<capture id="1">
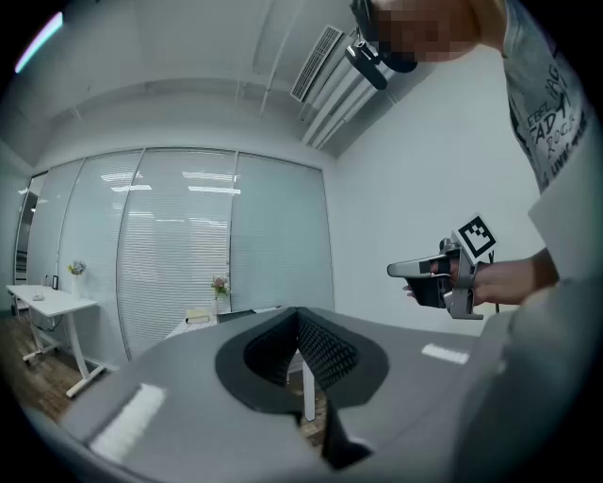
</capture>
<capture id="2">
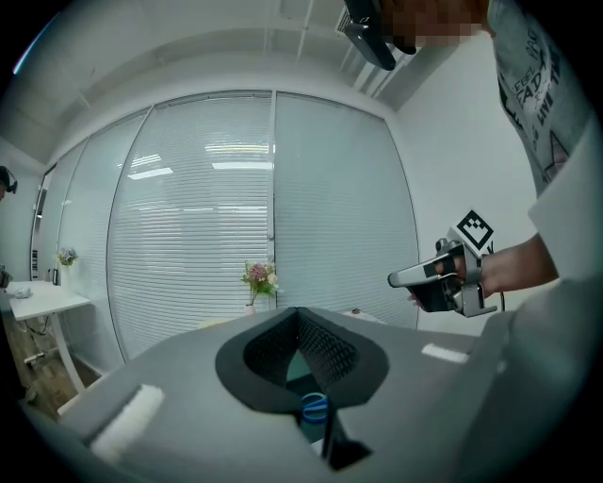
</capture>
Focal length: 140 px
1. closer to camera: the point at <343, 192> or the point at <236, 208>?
point at <236, 208>
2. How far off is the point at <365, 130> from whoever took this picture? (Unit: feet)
3.3
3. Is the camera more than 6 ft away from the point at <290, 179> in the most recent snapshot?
no
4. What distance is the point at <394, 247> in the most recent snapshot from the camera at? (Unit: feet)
2.9
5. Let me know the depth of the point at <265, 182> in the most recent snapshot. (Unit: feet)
2.4
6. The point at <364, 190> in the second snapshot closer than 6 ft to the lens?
yes
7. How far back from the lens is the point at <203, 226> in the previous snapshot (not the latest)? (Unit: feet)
3.8
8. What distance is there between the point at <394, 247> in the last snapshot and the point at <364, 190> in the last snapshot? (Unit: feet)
1.5
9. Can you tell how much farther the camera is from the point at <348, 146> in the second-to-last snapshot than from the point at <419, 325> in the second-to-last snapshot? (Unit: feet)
3.3
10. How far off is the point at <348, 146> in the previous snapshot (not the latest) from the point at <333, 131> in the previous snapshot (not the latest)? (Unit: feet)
1.1
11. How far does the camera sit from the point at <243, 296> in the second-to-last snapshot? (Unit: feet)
3.9
